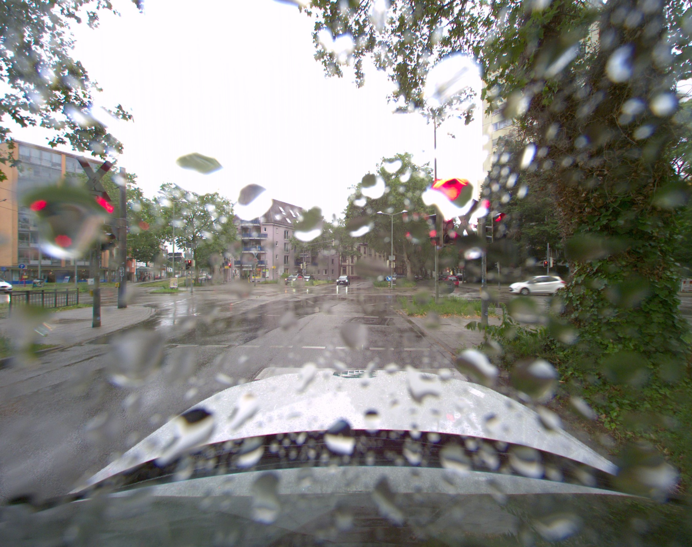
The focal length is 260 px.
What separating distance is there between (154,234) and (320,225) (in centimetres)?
3112

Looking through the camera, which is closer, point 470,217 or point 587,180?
point 587,180

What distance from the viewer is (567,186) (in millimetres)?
3165

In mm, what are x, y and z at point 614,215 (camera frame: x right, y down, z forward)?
(28099, -5942, 27621)

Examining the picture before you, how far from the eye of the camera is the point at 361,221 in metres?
38.7

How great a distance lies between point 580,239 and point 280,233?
48188 mm

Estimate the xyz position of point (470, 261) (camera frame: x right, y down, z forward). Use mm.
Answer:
(18678, -1591, 40473)

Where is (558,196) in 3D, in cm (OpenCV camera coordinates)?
(270, -97, 337)

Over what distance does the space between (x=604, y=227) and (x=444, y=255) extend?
86.0 ft

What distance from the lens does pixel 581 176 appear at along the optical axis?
3.07m

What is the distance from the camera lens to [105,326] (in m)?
7.76

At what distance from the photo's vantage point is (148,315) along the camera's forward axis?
1004 centimetres

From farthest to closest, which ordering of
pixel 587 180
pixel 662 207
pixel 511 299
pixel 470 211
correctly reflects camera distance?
pixel 662 207
pixel 470 211
pixel 511 299
pixel 587 180

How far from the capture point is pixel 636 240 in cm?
2368

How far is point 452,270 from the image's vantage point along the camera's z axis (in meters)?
7.17

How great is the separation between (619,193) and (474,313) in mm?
25072

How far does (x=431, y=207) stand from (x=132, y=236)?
926cm

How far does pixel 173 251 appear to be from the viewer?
23.6 metres

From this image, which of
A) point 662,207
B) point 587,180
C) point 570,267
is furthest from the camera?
point 570,267

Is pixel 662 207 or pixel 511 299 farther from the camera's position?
pixel 662 207

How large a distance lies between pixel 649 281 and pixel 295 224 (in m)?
51.9

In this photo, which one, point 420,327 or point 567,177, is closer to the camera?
point 567,177

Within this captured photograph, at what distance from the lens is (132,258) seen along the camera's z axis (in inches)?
321
